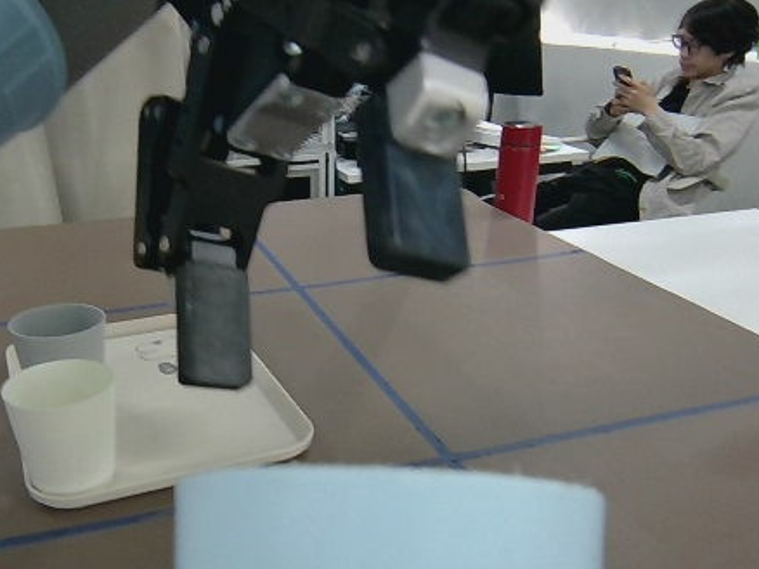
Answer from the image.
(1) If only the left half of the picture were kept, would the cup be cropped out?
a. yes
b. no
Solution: b
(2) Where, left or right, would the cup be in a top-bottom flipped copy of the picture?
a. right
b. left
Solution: b
